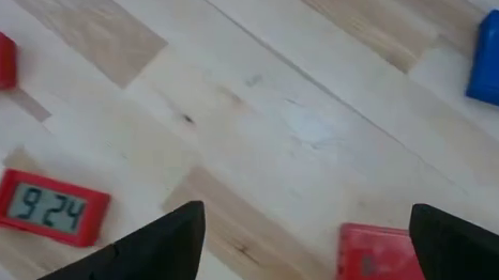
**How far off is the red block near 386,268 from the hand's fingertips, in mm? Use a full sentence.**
The Euclidean distance from the gripper fingertips to the red block near 386,268 is 105 mm.

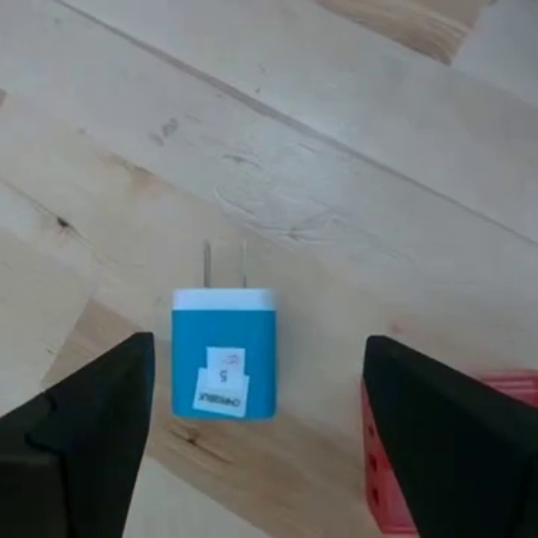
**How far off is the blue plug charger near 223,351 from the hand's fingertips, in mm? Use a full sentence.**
The Euclidean distance from the gripper fingertips to the blue plug charger near 223,351 is 35 mm.

